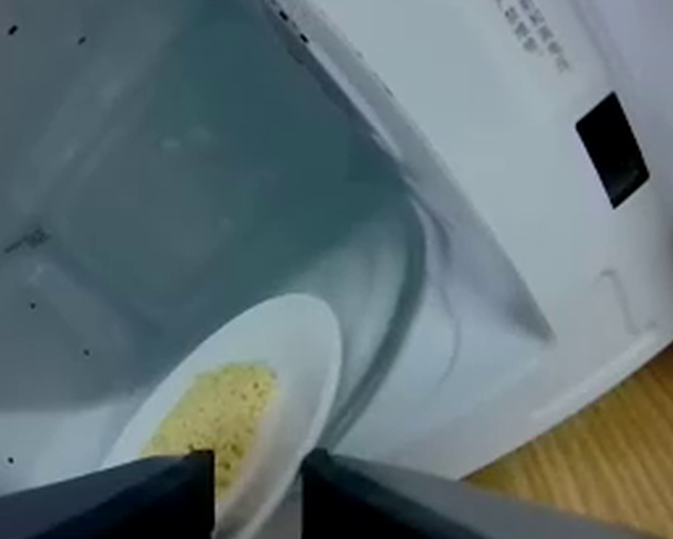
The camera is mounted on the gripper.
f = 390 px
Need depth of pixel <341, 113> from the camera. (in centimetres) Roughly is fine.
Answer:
31cm.
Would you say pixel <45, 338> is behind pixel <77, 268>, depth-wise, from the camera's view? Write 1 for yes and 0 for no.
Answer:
0
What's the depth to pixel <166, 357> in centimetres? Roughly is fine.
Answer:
35cm.
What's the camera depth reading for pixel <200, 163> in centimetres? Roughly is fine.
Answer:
33cm.
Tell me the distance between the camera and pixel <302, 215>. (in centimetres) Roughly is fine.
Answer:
34cm.
